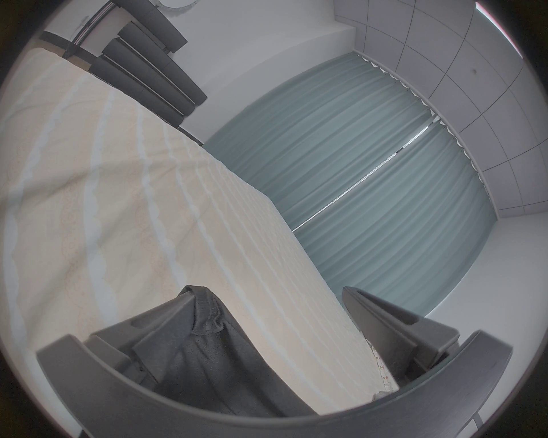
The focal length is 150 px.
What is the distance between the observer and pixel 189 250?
165mm

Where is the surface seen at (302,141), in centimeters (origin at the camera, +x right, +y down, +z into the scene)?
(31.5, -83.8, 146.8)

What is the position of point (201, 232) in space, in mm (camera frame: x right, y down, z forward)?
(-107, 21, 208)

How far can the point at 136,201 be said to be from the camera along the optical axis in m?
0.128

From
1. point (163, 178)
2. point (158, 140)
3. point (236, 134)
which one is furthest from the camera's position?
point (236, 134)

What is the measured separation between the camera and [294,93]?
153.9cm

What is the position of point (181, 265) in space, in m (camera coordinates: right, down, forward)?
(-0.100, 0.051, 0.142)

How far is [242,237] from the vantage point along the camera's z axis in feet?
1.051

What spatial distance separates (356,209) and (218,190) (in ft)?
4.292

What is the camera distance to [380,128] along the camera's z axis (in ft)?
4.088

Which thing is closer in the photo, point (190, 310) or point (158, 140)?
point (190, 310)

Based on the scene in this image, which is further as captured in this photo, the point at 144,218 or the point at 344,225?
the point at 344,225

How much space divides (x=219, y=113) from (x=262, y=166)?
3.122 ft

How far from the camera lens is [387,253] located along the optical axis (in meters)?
1.175

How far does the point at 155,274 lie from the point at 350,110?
205.1 centimetres

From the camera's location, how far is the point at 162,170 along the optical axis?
20.0 cm

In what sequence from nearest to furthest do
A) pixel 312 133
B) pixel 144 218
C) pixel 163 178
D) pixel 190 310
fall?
1. pixel 190 310
2. pixel 144 218
3. pixel 163 178
4. pixel 312 133

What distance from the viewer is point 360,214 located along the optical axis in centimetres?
127.5

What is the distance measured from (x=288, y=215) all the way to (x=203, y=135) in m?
1.573

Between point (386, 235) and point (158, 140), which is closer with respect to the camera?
point (158, 140)

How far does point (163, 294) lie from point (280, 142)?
1707mm

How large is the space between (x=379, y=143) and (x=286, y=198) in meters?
1.178

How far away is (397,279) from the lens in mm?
1122
